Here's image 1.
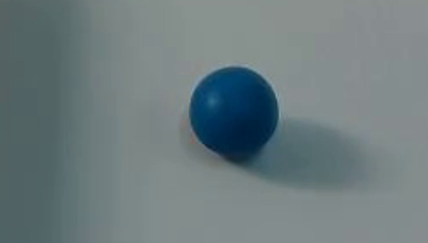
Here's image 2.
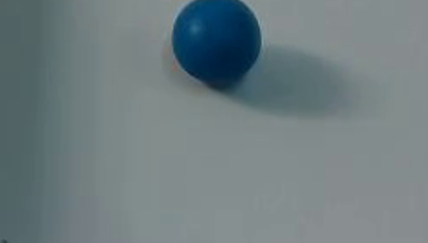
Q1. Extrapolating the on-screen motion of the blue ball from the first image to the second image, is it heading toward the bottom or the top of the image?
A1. the top

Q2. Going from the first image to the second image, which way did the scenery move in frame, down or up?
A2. up

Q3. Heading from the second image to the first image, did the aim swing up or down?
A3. up

